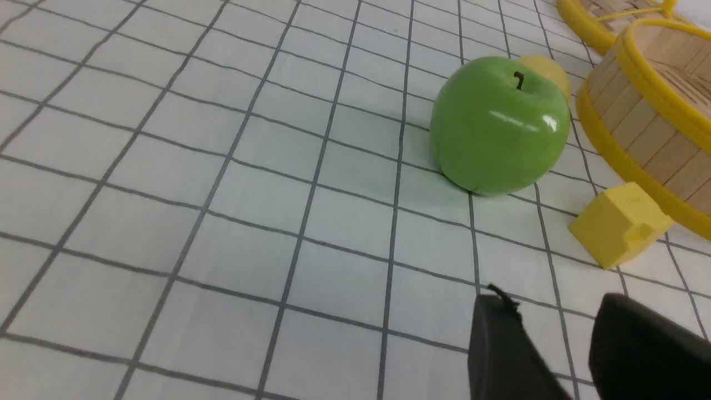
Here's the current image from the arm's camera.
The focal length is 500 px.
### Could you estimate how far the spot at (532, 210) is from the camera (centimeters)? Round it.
32 cm

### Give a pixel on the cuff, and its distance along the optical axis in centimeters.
Not found

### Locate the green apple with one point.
(500, 125)

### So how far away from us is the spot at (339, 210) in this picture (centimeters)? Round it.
27 cm

